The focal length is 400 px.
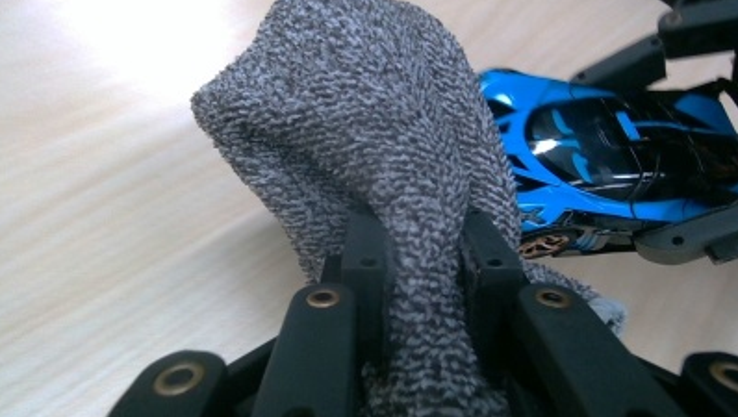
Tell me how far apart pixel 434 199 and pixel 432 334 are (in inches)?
1.14

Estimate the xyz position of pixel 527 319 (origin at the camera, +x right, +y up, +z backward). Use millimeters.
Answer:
(26, -18, -66)

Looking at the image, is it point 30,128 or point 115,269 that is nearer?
point 115,269

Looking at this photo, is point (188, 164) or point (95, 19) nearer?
point (188, 164)

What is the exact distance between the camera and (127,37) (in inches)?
8.62

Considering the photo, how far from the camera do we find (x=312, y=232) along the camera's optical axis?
0.104 m

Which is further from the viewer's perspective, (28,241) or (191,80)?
(191,80)

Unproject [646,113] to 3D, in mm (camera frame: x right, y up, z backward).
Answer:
(103, 35, -146)

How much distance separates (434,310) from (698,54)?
0.160 metres

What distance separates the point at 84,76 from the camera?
20.0cm

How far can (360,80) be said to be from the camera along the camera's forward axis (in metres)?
0.097

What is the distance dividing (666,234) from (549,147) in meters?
0.046

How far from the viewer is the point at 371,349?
0.076 m

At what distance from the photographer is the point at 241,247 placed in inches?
6.78

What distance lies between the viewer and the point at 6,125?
0.585 ft

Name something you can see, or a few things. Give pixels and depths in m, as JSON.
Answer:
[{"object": "grey cloth", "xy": [373, 126], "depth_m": 0.094}]

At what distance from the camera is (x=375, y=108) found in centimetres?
9.5

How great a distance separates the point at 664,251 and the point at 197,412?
141 mm
